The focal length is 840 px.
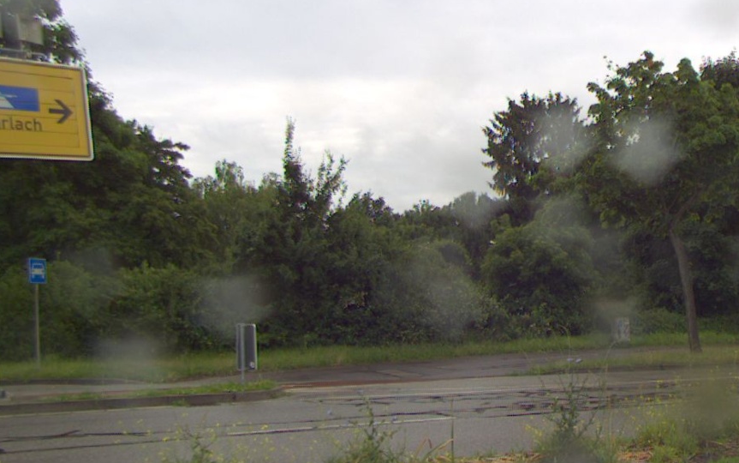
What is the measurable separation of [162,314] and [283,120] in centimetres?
685

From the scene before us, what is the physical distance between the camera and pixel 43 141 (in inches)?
534

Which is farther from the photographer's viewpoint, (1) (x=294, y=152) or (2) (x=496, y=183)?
(2) (x=496, y=183)

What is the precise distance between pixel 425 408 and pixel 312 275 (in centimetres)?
1689

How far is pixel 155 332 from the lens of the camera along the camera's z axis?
2755cm

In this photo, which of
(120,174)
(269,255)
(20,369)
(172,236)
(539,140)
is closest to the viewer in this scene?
(20,369)

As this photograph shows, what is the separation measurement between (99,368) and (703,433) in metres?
18.2

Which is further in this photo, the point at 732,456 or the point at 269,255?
the point at 269,255

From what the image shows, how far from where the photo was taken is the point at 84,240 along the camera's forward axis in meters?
37.2

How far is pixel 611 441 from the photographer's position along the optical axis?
18.9 ft

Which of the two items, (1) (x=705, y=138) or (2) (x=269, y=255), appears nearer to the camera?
(1) (x=705, y=138)

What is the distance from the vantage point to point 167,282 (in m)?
26.8

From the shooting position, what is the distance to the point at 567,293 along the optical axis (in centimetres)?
3152

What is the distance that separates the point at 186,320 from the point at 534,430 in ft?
72.7

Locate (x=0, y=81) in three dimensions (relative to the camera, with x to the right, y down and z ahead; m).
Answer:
(-5.27, -2.06, 13.33)

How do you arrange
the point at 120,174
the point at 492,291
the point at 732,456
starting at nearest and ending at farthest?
the point at 732,456
the point at 120,174
the point at 492,291

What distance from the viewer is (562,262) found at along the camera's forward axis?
1247 inches

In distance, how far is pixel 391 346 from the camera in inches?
1054

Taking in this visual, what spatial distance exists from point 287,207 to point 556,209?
28.9ft

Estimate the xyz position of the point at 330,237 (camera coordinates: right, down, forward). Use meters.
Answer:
(-1.19, 0.22, 28.46)

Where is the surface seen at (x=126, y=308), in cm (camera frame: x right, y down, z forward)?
(-748, 233, 2762)

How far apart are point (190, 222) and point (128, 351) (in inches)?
568

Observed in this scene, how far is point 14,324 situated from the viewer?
26989 millimetres
